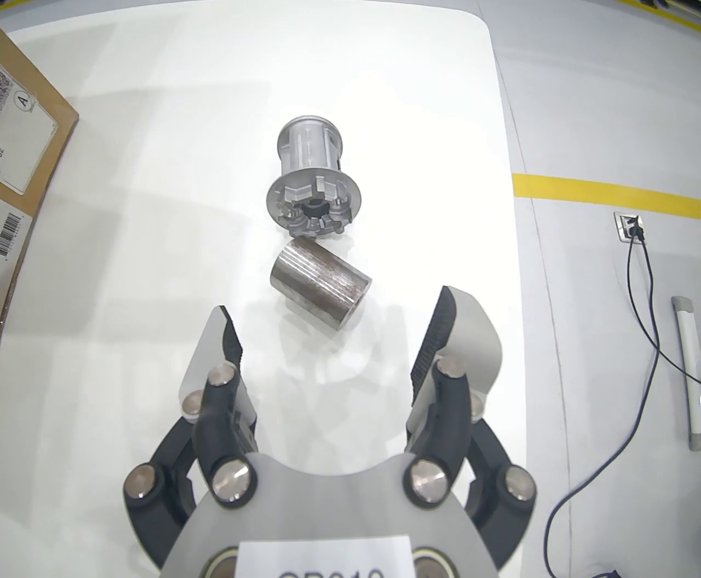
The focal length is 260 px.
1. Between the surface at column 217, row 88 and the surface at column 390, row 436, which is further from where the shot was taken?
surface at column 217, row 88
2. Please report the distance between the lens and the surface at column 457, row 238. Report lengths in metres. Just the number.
0.193
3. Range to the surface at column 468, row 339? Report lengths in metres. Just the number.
0.087
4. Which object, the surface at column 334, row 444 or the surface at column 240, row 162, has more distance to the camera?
surface at column 240, row 162
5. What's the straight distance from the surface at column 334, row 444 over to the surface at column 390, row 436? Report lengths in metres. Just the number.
0.034
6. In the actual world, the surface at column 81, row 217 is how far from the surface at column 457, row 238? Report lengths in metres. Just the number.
0.296
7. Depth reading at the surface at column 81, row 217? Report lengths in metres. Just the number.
0.201
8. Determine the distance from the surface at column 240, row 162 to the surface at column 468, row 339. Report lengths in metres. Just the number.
0.213
